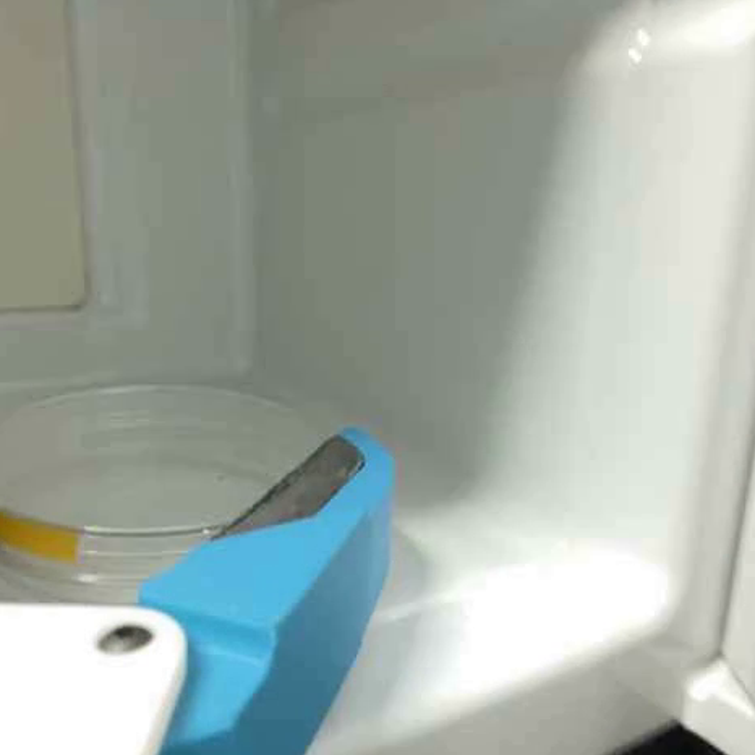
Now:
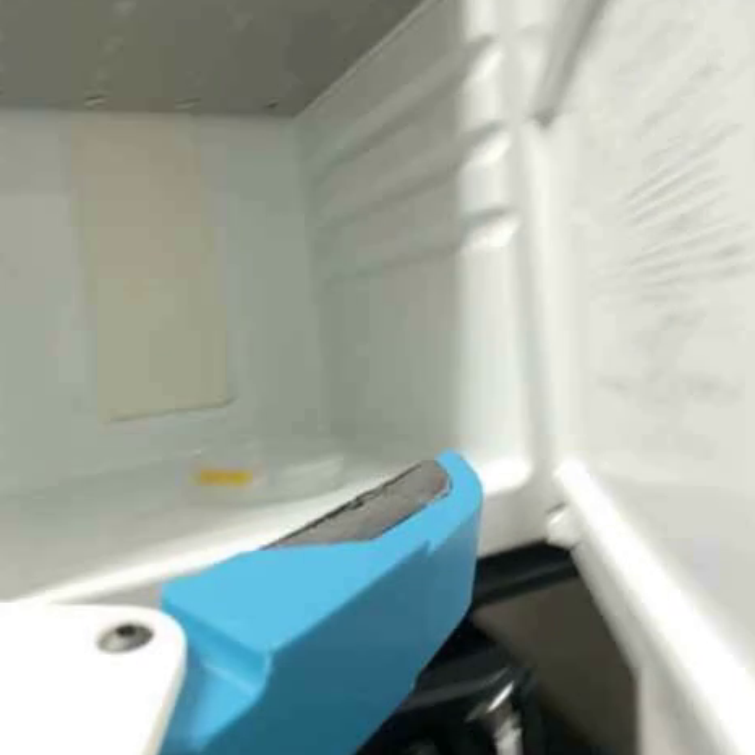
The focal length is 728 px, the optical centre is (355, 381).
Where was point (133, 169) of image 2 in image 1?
out of view
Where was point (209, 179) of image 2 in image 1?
out of view
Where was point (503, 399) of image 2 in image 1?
[638, 429]
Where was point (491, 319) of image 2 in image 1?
[651, 249]
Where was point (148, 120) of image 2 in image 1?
out of view
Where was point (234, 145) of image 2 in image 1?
out of view
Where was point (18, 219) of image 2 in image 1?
out of view
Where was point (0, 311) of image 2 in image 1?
out of view
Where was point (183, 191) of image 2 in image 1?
out of view
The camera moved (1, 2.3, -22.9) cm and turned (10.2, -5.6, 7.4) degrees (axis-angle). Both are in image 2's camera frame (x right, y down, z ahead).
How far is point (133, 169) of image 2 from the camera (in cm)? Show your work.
Same point in image 1: out of view, so can't triangulate
Estimated depth ≈ 53.1 cm
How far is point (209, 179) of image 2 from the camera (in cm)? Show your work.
Same point in image 1: out of view, so can't triangulate
Estimated depth ≈ 54.9 cm
